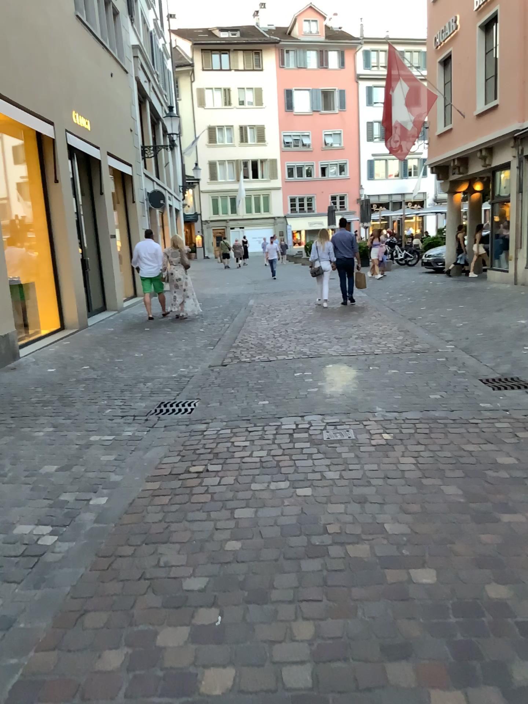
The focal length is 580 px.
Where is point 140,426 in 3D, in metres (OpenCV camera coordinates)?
(-0.95, 0.64, 4.51)

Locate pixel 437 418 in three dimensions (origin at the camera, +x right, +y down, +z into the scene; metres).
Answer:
(1.27, 0.54, 4.25)

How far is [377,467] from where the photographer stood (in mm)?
3396

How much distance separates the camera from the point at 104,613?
2217 millimetres

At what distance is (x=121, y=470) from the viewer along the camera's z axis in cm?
367

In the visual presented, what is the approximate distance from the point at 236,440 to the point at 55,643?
2119mm

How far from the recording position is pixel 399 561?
2.40 m

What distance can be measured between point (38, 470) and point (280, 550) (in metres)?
1.90

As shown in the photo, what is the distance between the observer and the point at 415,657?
72.2 inches

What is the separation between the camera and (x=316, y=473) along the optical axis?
3.38 metres

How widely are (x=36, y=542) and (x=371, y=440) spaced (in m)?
2.13

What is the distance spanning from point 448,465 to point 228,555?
1.48m

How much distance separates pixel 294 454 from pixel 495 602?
5.80 feet

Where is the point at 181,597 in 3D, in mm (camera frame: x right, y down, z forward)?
(-318, 986, 2275)

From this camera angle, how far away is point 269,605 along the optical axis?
217cm

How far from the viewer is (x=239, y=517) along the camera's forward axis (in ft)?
9.55

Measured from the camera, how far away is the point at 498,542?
2.48 meters
